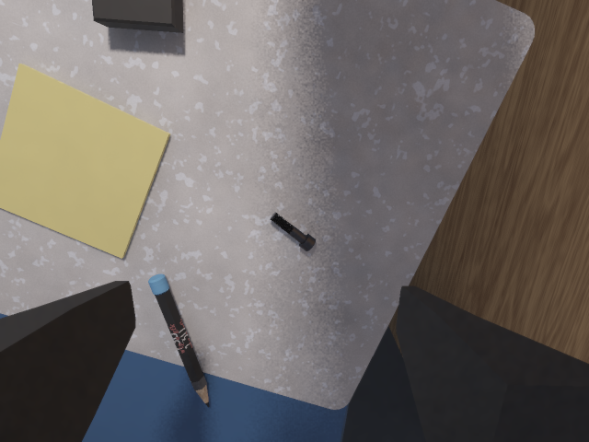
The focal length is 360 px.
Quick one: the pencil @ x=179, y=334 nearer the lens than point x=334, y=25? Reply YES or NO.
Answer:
NO
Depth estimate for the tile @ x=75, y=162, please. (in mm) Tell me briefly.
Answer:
Measured from the camera, the tile @ x=75, y=162 is 199 mm away.
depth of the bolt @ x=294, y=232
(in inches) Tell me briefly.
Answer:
The range from the camera to the bolt @ x=294, y=232 is 8.2 in.
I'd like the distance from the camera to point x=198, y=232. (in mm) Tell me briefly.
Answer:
Seen from the camera, point x=198, y=232 lies at a depth of 216 mm.
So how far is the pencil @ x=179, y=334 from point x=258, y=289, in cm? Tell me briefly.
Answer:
The distance of the pencil @ x=179, y=334 from point x=258, y=289 is about 5.7 cm.
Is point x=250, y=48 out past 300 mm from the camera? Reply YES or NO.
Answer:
NO
